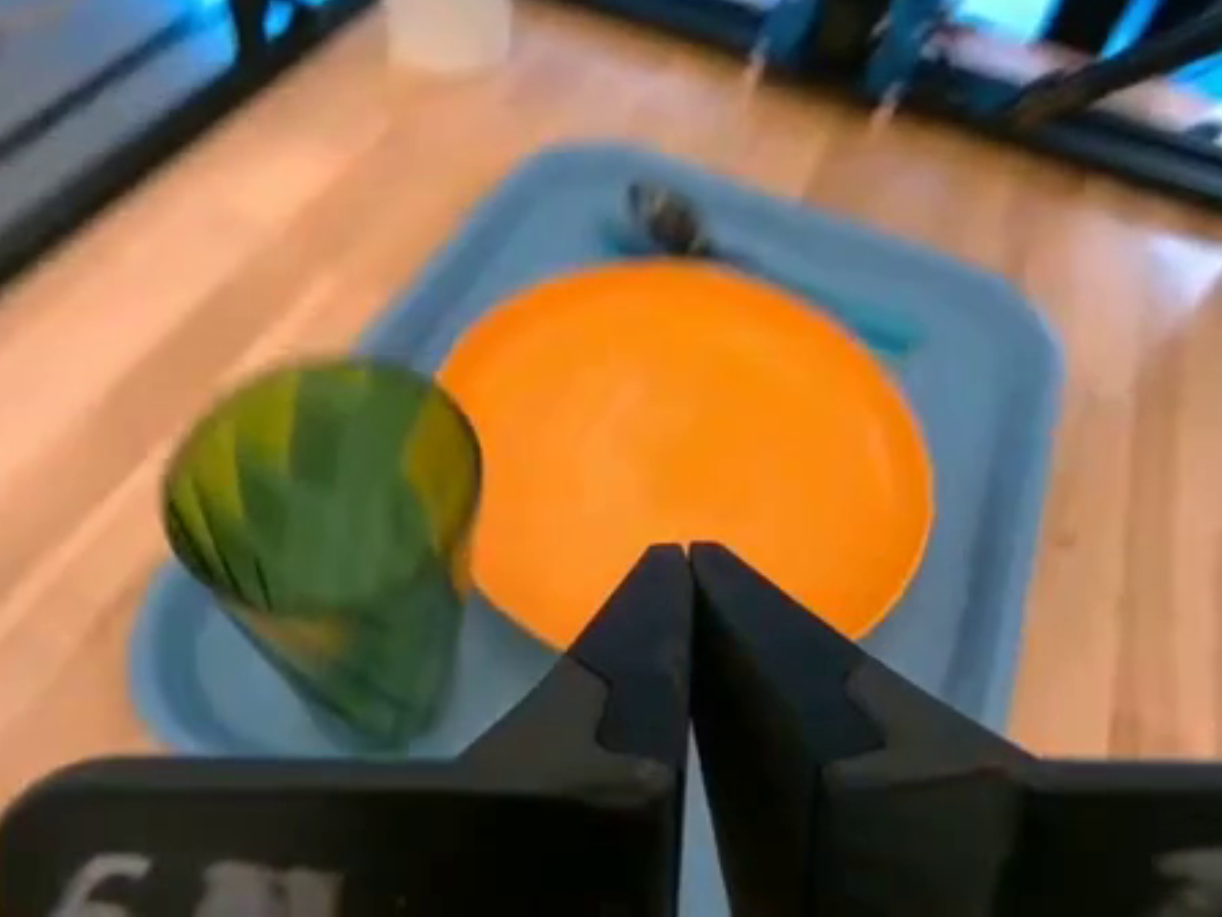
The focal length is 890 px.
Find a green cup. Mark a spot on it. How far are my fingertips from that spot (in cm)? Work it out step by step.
Where the fingertips would meet: at (672, 590), depth ~ 11.0 cm
Green cup: at (325, 468), depth ~ 29.6 cm
Ahead = object depth - fingertip depth = 29.6 - 11.0 = 18.6 cm
Right of the fingertips ~ -9.9 cm
Down from the fingertips ~ -0.8 cm
Distance = sqrt(ahead**2 + right**2 + down**2) = sqrt(18.6**2 + (-9.9)**2 + (-0.8)**2) = 21.1 cm
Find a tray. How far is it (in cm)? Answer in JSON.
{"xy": [939, 315], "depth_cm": 55.3}
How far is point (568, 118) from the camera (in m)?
0.643
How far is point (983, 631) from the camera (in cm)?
41.4
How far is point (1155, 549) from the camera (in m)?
0.468
